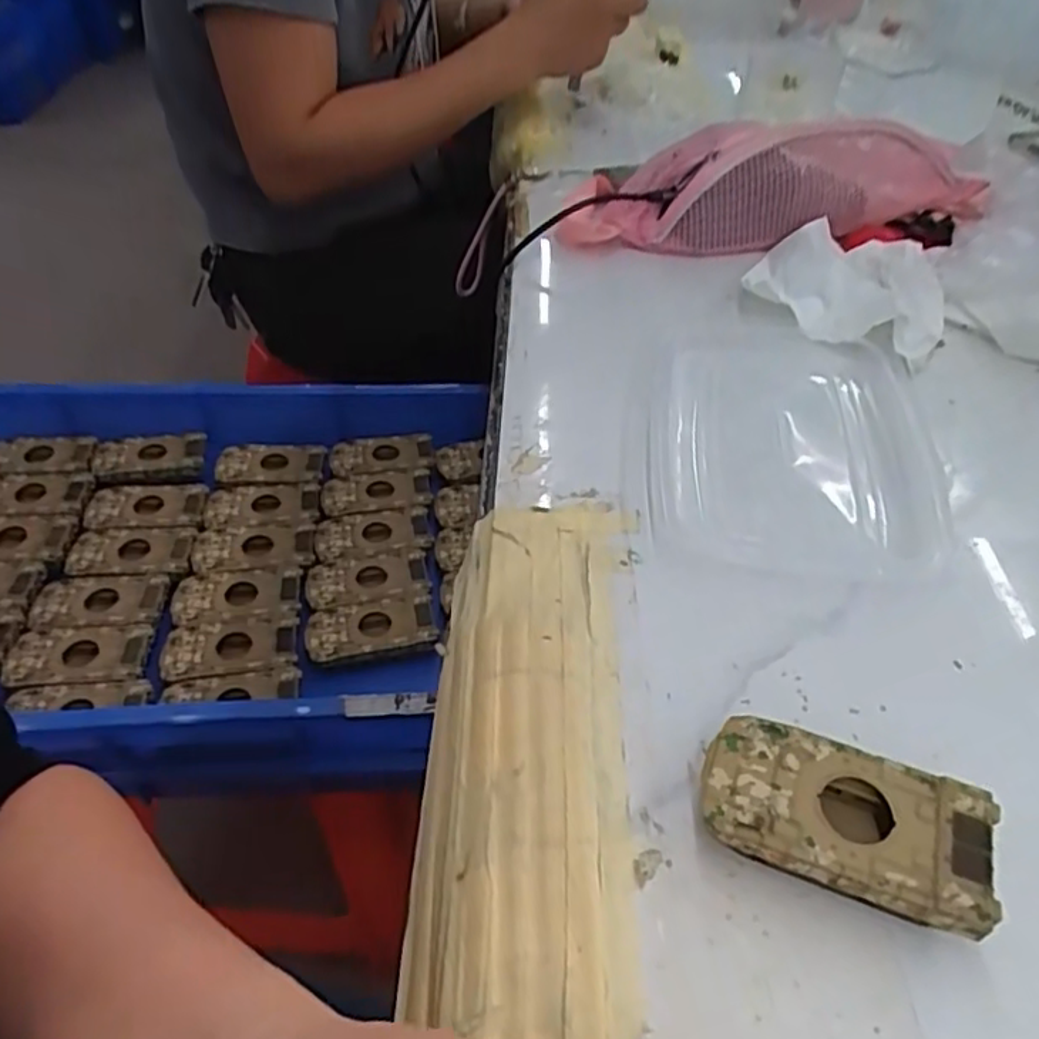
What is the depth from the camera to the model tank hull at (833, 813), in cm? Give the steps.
Edge pixels: (700, 775), (993, 873)
Real size across the line of sight ~ 11.2 cm
Size in the image = sqrt((993 - 700)**2 + (873 - 775)**2) = 309 px
Focal length ~ 800 px
Distance = focal length * real size / size in the image = 800 * 11.2 / 309 = 29.0 cm
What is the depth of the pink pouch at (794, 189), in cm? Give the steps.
Edge pixels: (570, 216), (982, 208)
Real size across the line of sight ~ 32.5 cm
Size in the image = sqrt((982 - 570)**2 + (216 - 208)**2) = 412 px
Distance = focal length * real size / size in the image = 800 * 32.5 / 412 = 63.1 cm
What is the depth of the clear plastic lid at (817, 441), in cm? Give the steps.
Edge pixels: (645, 469), (944, 471)
Real size across the line of sight ~ 17.1 cm
Size in the image = sqrt((944 - 645)**2 + (471 - 469)**2) = 299 px
Distance = focal length * real size / size in the image = 800 * 17.1 / 299 = 45.8 cm
